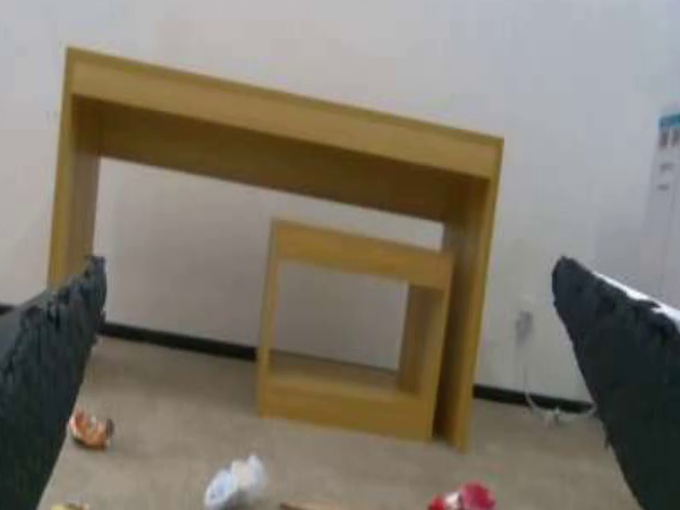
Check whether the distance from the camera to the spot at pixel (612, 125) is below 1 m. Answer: no
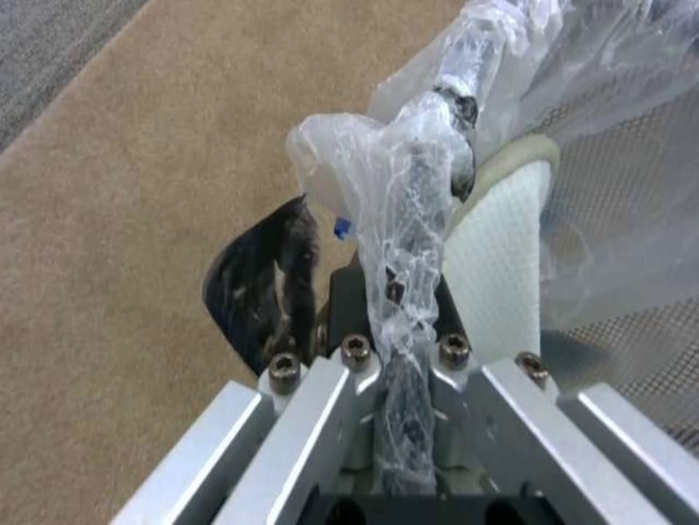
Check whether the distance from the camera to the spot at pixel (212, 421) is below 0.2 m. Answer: yes
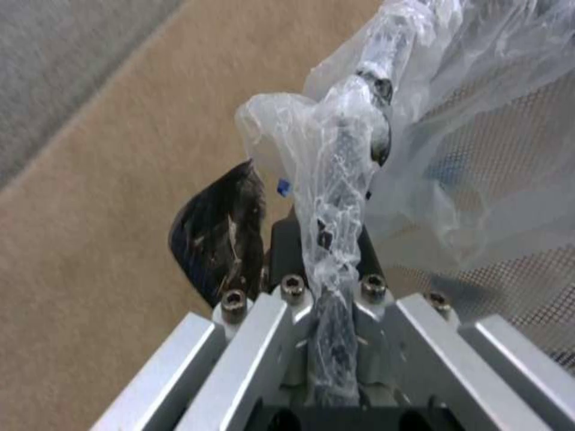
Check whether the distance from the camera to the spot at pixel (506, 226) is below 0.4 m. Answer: yes
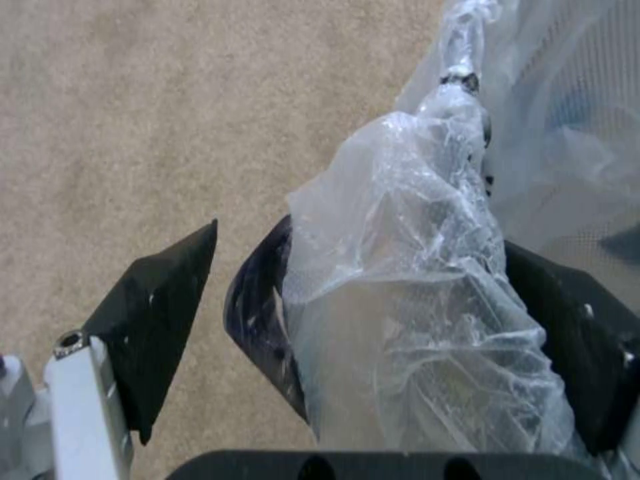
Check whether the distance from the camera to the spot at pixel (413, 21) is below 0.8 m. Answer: yes
